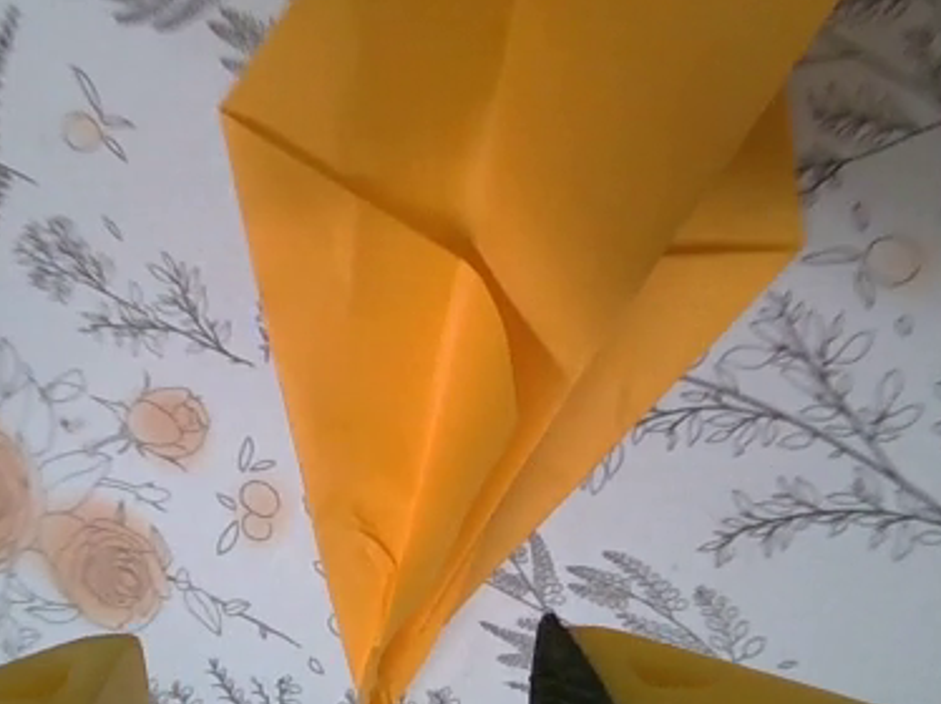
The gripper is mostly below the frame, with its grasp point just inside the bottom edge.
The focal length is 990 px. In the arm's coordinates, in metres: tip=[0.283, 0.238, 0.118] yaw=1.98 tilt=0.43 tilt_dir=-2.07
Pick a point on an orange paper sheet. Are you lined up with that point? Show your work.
Orange paper sheet: at (506, 126)
Going straight down, the gripper lands at: (477, 444)
Error right in the picture ≈ 0.005 m
Error up in the picture ≈ 0.057 m
Picture right, in the arm's axes = (cos(yaw), sin(yaw)) = (cos(1.98), sin(1.98)) = (-0.398, 0.917)
Picture up, in the arm's axes = (-sin(yaw), cos(yaw)) = (-0.917, -0.398)
Move = error right × picture right + error up × picture up = 0.005 × (-0.398, 0.917) + 0.057 × (-0.917, -0.398) = (-0.054, -0.018) m
Target = tip + move = (0.283, 0.238) + (-0.054, -0.018) = (0.229, 0.220) m
Distance to move = √((-0.054)² + (-0.018)²) = 0.057 m
Lined up (within 0.02 m)? 0.057 ≥ 0.02, so no
